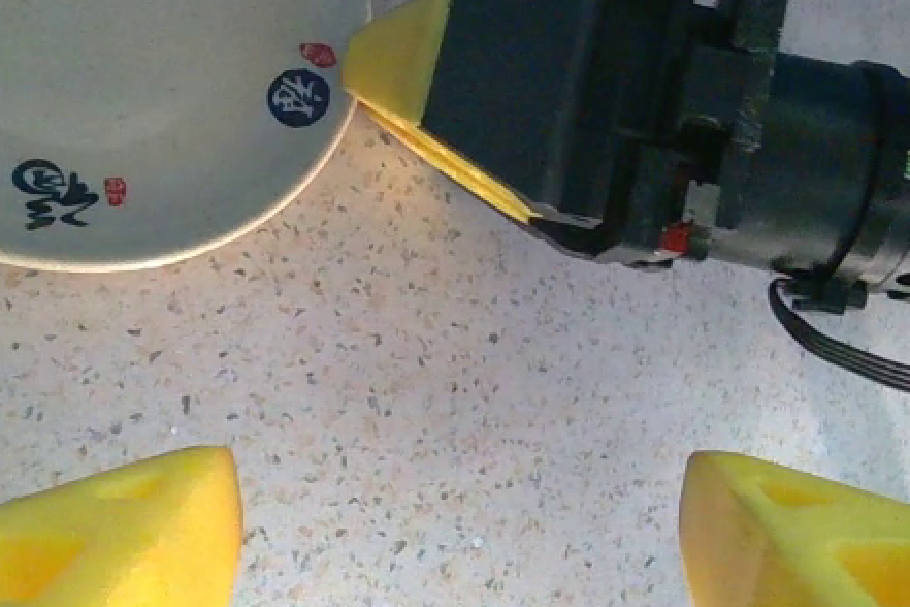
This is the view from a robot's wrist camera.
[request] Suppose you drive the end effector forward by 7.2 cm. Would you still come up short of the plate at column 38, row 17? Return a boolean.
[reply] True
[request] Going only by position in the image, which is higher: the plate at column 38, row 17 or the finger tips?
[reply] The plate at column 38, row 17.
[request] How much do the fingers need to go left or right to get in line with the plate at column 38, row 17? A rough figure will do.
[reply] Left: 10 cm.
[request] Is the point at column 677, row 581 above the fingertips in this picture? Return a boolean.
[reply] False.
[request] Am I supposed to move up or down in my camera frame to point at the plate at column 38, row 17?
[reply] Up.
